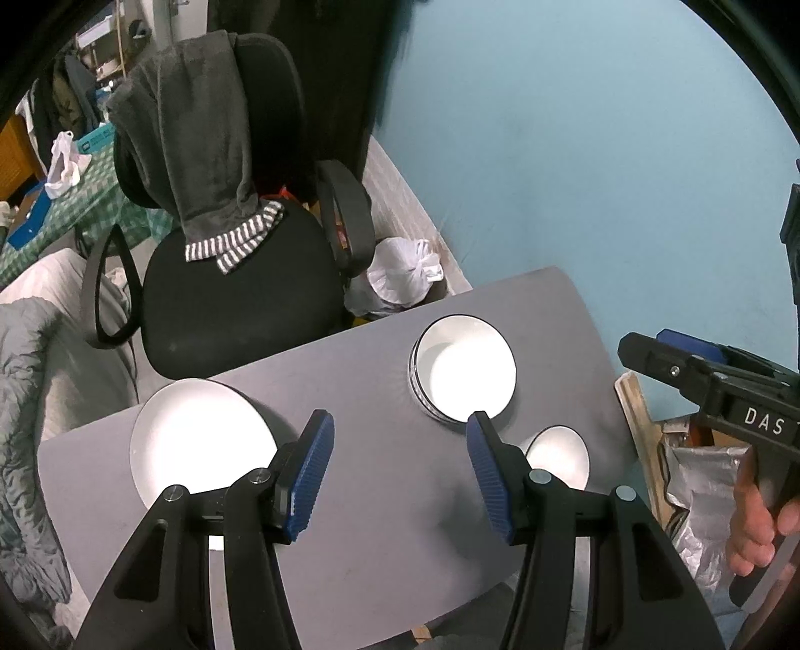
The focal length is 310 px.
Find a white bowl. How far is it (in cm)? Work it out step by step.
Pixel: (462, 369)
Opposite edges: (462, 315), (462, 422)
Span in pixels = 422 - 315 = 107 px
True span ≈ 11.4 cm
Depth = focal length · true span / span in pixels = 310 · 11.4 / 107 = 33.0 cm
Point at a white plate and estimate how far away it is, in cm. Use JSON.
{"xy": [198, 436], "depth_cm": 24.6}
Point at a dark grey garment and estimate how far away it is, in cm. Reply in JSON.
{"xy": [198, 172], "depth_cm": 47.1}
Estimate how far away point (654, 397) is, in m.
0.356
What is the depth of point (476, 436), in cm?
10.2
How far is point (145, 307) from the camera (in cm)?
47.9
